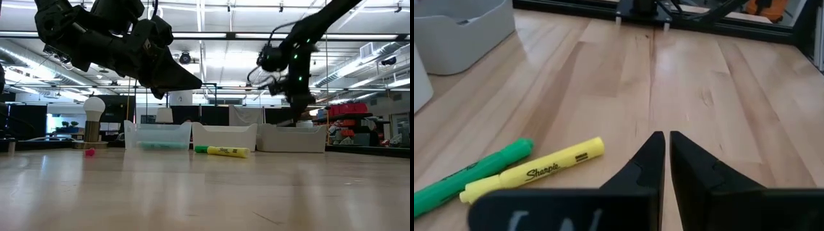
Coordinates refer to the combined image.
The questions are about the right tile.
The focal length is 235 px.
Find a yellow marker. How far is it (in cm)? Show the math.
Location: (532, 174)
Edges: (528, 161), (535, 180)
Apparent size = sqrt((535 - 528)^2 + (180 - 161)^2) = 20 px
True size: about 1.8 cm
Distance = focal length * true size / apparent size = 235 * 1.8 / 20 = 21.1 cm
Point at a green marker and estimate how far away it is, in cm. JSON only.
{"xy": [472, 177], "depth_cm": 19.8}
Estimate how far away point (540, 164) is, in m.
0.215
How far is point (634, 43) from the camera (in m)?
0.450
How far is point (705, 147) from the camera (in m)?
0.273
